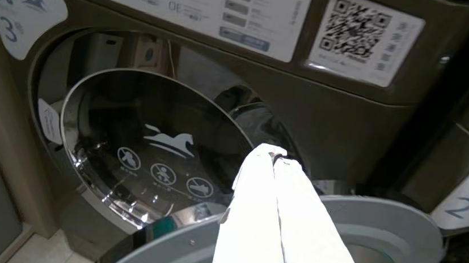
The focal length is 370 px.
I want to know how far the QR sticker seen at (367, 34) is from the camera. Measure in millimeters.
390 millimeters.
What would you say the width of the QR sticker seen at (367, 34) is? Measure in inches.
3.8 inches.
